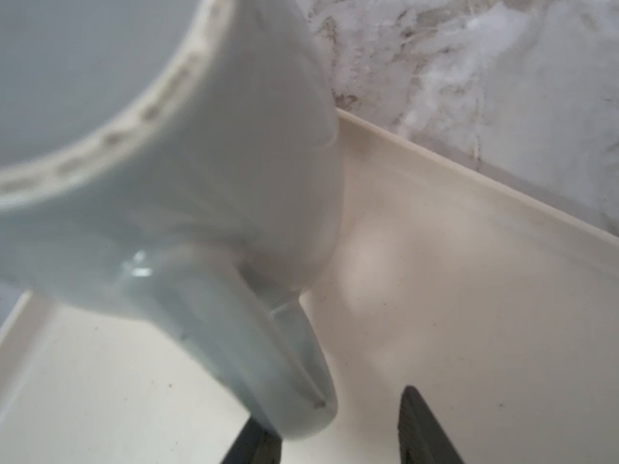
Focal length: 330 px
### how far away is the point at (541, 365) from the camera in this shot
about 4.6 inches

### Please estimate how far the point at (385, 55) lies from the point at (154, 421).
about 6.7 inches

### Give the 3D distance separating the point at (400, 118) and the point at (79, 437).
about 6.7 inches

### Quick sanity check: the point at (79, 437) more than 3.4 inches out from the camera? (yes/no)
yes

